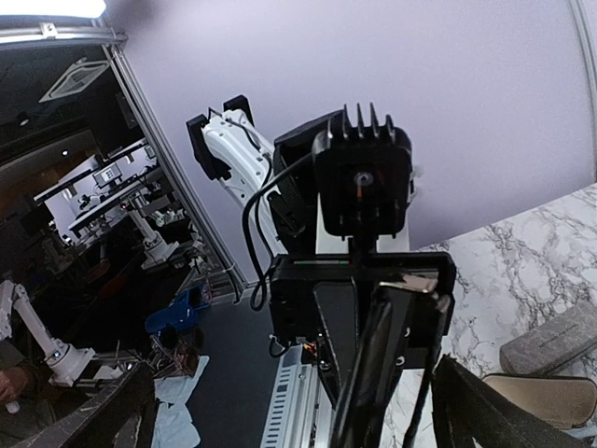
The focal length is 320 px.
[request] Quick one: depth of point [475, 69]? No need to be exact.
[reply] 54 cm
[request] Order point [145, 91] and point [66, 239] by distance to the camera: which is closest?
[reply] Point [145, 91]
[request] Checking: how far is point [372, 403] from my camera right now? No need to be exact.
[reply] 11 cm
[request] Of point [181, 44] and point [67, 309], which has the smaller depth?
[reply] Point [181, 44]
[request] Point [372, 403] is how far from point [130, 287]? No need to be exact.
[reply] 305 cm
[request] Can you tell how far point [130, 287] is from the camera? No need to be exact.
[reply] 269 cm
